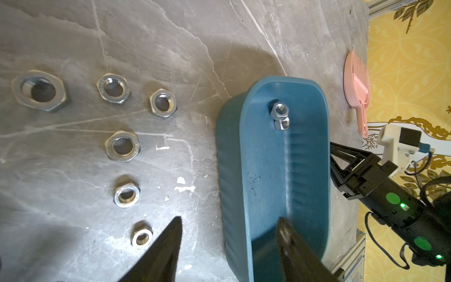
Going by the photo, to move the hex nut near <279, 112> to where the small nut near <113, 88> is, would you go right or left?
left
The small nut near <113, 88> is fixed. To meet it, should the hex nut near <279, 112> go farther from the camera or closer to the camera? Reply with one of those two words.
closer
Retreating from the small nut near <113, 88>: gripper down or up in the image?
down
